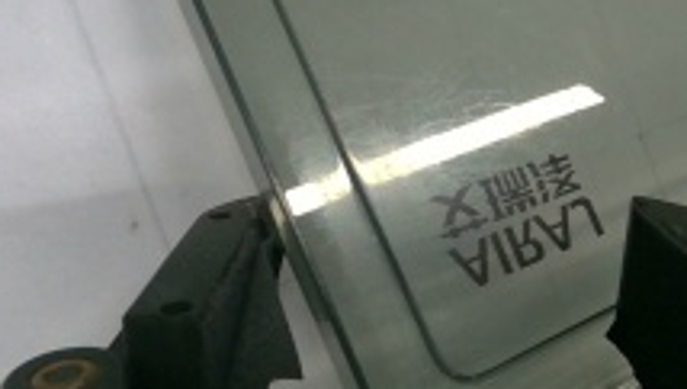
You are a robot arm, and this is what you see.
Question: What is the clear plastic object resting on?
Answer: It appears to be resting on a plain, pale surface.

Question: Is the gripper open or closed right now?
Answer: The gripper is open, with its two dark fingers apart.

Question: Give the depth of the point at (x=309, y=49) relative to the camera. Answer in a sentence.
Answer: The range from the camera to the point at (x=309, y=49) is 11.8 cm.

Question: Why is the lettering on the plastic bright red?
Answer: The lettering isn't red; it is dark grey or black.

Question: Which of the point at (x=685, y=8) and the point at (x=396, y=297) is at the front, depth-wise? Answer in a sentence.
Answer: Of the point at (x=685, y=8) and the point at (x=396, y=297), the camera is closer to the point at (x=396, y=297).

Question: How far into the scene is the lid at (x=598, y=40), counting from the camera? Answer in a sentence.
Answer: Along the camera's viewing axis, the lid at (x=598, y=40) is 13.5 cm out.

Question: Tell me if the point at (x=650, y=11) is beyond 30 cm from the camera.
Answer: No.

